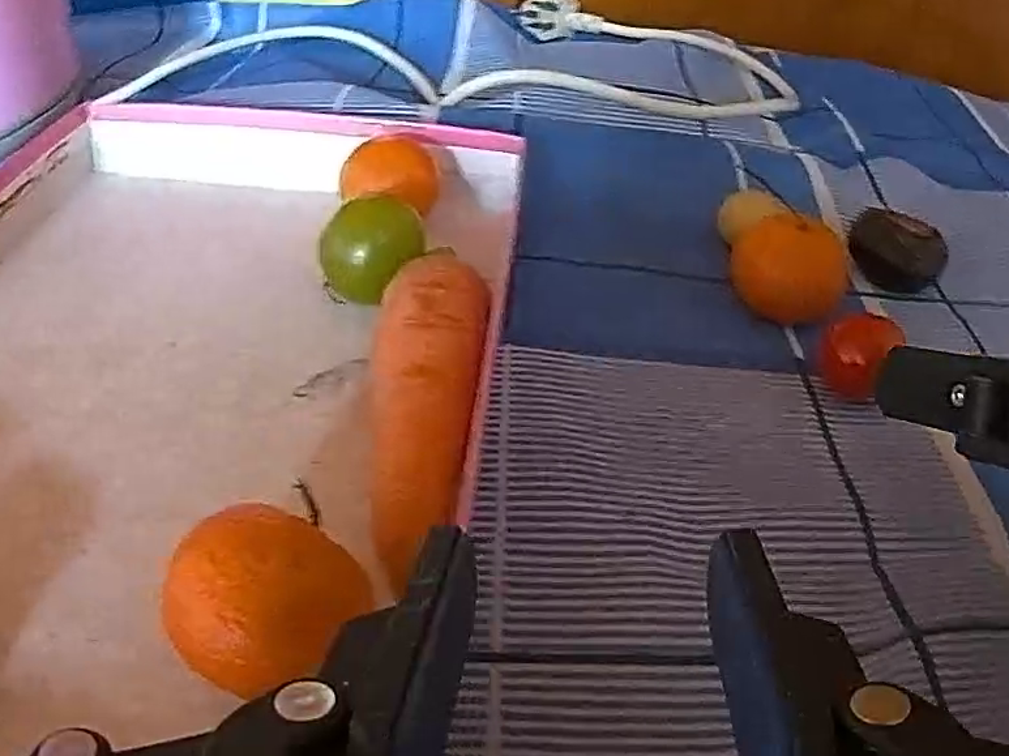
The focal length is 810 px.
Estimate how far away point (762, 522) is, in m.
0.195
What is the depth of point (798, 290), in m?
0.257
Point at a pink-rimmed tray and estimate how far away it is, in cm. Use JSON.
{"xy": [111, 350], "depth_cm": 20.5}
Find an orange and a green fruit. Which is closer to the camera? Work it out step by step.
Orange: at (256, 598), depth ~ 11.8 cm
Green fruit: at (372, 233), depth ~ 22.4 cm
Depths: 11.8 < 22.4
Closer to the camera: orange
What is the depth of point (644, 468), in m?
0.206
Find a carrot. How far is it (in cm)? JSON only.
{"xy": [437, 303], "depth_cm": 19.9}
